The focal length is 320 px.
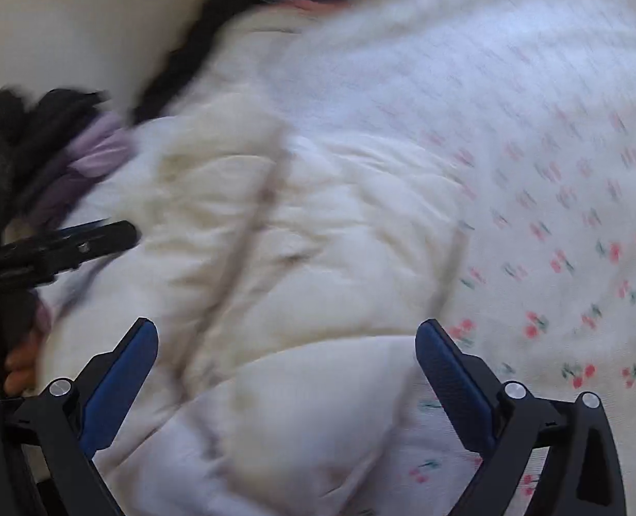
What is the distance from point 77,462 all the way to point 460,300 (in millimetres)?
191

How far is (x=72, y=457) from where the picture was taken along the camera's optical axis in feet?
0.127

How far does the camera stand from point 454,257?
185mm

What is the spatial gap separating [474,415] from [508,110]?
290mm

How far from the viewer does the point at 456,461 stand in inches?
4.73

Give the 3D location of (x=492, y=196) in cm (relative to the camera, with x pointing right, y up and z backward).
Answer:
(13.2, 4.2, -20.9)

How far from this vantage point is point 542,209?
0.585 feet

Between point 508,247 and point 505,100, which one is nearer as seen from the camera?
point 508,247

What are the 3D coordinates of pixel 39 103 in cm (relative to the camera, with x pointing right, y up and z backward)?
(-63.4, 34.6, -45.2)

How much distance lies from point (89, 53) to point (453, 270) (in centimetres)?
120.6

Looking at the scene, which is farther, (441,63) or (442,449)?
(441,63)

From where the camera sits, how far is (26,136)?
41.3 centimetres

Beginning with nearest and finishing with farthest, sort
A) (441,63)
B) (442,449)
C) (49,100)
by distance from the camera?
(442,449)
(441,63)
(49,100)

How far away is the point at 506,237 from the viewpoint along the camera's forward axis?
0.609 feet

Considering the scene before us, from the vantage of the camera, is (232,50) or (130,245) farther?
(232,50)

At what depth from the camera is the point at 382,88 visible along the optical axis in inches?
15.71

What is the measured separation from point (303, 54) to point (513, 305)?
2.366 feet

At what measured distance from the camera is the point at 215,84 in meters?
0.724

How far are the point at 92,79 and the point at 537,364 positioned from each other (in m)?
1.227

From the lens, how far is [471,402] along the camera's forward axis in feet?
0.243

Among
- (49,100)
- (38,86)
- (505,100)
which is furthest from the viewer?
(38,86)

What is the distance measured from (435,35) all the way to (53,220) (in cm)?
79.7

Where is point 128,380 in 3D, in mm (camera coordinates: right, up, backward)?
(-57, -40, -80)
